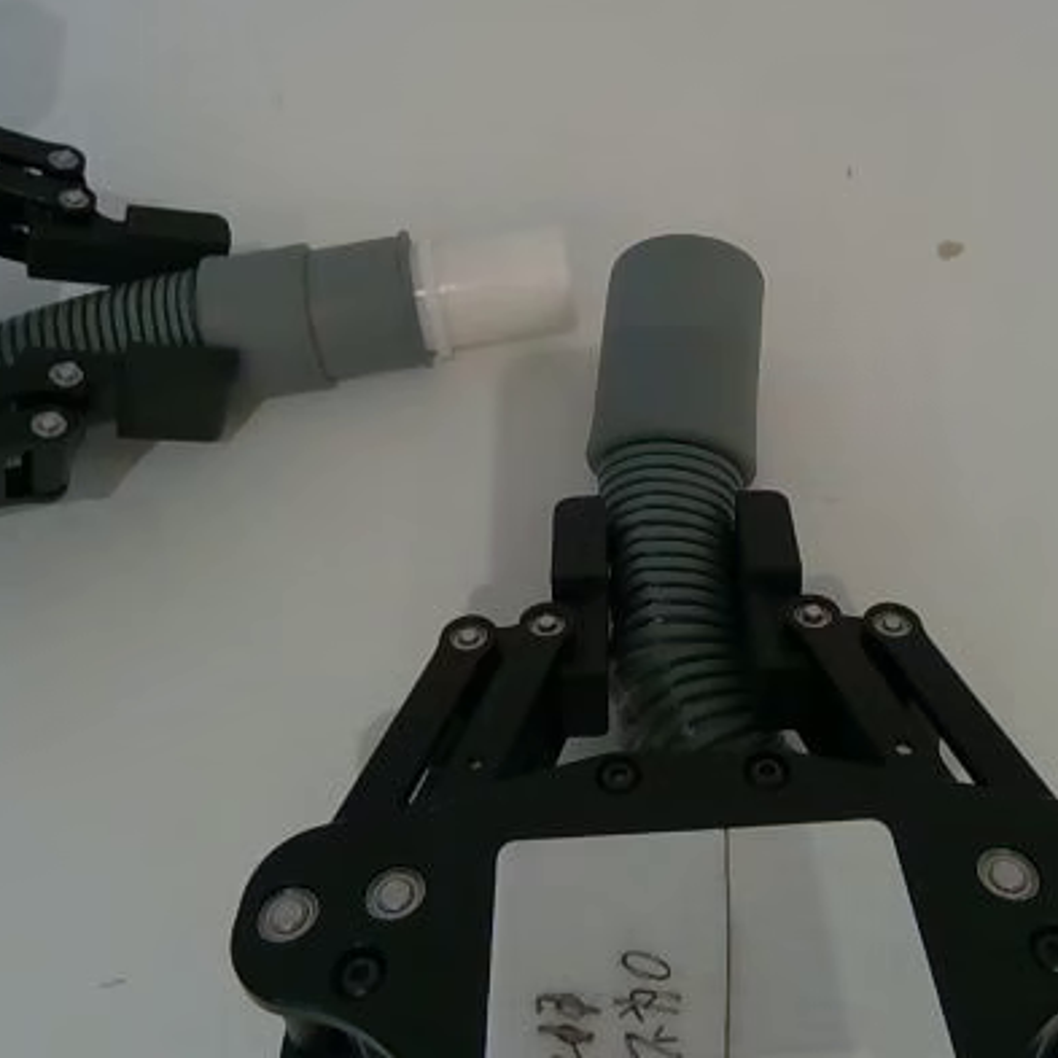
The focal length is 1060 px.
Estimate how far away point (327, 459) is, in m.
0.17
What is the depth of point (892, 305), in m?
0.18
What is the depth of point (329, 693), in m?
0.15
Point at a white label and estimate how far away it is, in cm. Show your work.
Position in the image: (720, 954)
Edge pixels: (494, 939), (919, 939)
Apparent size = 919 − 494 = 425 px
Physical size ≈ 3.9 cm
Depth = focal length × physical size / apparent size = 1060 × 3.9 / 425 = 9.7 cm
